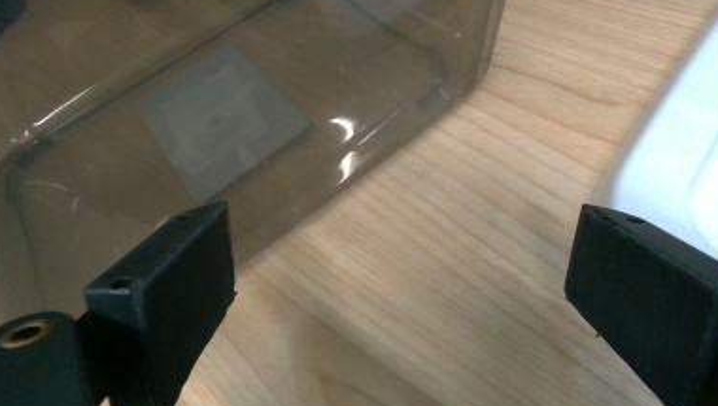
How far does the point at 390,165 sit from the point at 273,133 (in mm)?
41

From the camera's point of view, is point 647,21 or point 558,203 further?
point 647,21

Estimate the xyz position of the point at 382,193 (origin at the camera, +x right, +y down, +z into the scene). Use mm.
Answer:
(8, -3, 138)

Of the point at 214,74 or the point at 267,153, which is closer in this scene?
the point at 267,153

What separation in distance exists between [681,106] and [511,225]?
0.202 feet

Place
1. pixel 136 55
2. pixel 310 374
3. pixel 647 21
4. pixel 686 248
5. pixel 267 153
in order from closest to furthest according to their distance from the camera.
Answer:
pixel 686 248
pixel 310 374
pixel 267 153
pixel 647 21
pixel 136 55

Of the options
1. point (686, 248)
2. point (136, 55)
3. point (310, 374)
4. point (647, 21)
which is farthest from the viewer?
point (136, 55)

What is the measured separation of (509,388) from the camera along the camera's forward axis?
103 millimetres

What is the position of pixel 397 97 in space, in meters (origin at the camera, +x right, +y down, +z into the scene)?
(0.015, -0.040, 0.156)

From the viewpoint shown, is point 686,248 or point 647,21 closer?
point 686,248

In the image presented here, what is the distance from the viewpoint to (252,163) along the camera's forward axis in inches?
5.24

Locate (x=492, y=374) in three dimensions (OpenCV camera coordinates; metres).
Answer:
(0.034, 0.044, 0.105)

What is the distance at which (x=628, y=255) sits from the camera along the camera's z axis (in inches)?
2.89

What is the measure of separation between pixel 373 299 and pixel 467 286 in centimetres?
2.7

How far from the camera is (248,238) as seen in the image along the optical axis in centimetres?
13.5

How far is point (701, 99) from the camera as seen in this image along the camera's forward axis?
12.2cm

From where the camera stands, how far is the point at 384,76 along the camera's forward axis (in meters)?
0.161

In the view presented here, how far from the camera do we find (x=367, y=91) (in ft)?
0.517

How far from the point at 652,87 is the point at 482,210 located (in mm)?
76

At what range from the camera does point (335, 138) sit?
0.146 meters

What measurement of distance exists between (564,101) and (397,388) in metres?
0.111

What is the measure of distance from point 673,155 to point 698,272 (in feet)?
0.222

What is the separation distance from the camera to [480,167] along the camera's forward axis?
0.136 metres
